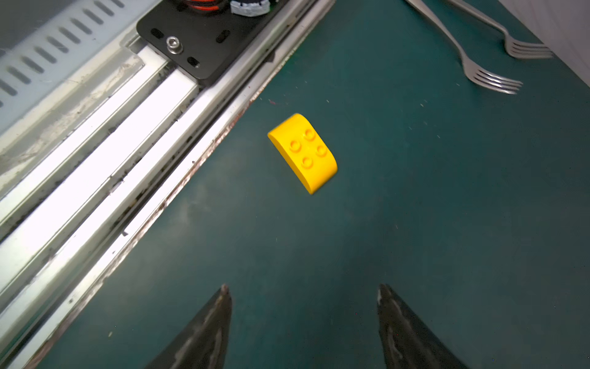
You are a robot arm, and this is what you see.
To aim the TCP right at the yellow plastic brick, is that up or down in the image? Use a full sentence. To face the yellow plastic brick head-on, the arm should shift in its camera frame up.
how far till the fingertips are even with the yellow plastic brick
Use inches. Use a full sentence. The forward distance from the fingertips along the gripper's axis to the yellow plastic brick is 4.5 in.
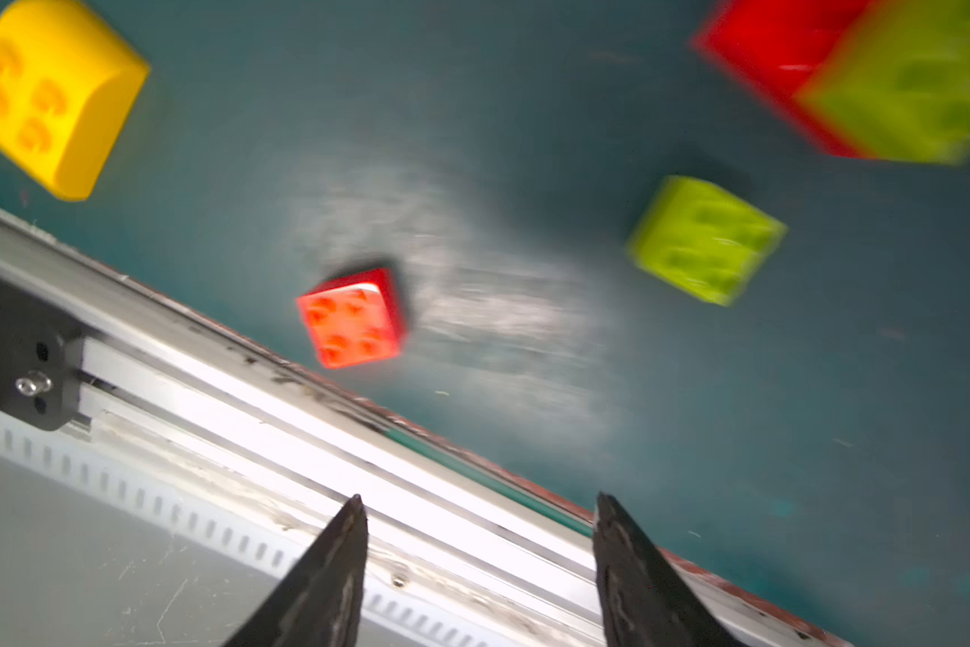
To aim the TCP right at the yellow plastic brick at <704, 238>, is that up or down in the image? Use a full sentence. To face the yellow plastic brick at <704, 238> head-on, the arm should shift in its camera frame up.
how far till the fingertips are even with the yellow plastic brick at <704, 238>
Use inches. Use a full sentence. The forward distance from the fingertips along the gripper's axis to the yellow plastic brick at <704, 238> is 2.7 in.
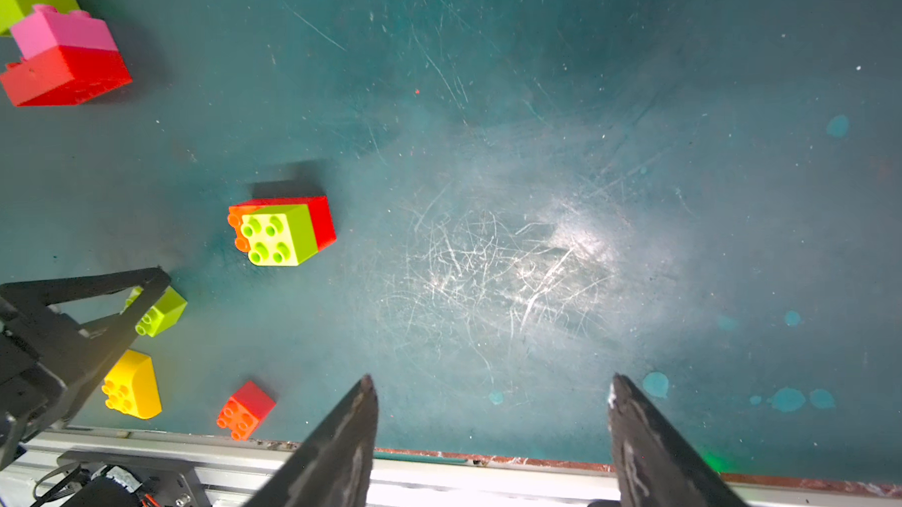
how far till the fingertips are even with the yellow plastic brick at <132, 393>
Use inches. Use a full sentence. The forward distance from the fingertips along the gripper's axis to the yellow plastic brick at <132, 393> is 5.8 in.
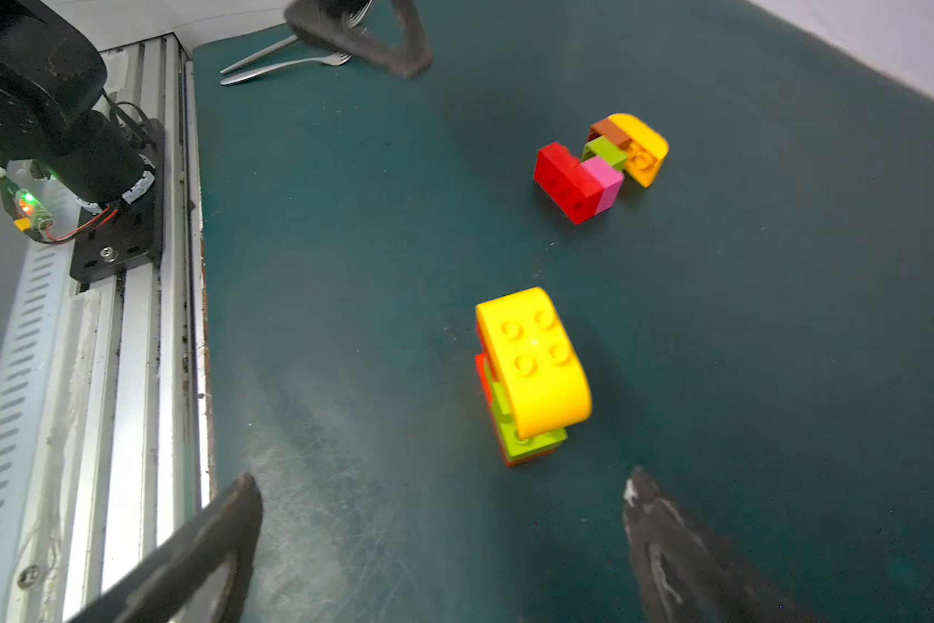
how far till the fingertips are even with the yellow round-topped brick at <534, 360>
Use inches. Use a full sentence. The forward distance from the fingertips along the gripper's axis to the yellow round-topped brick at <534, 360> is 3.1 in.
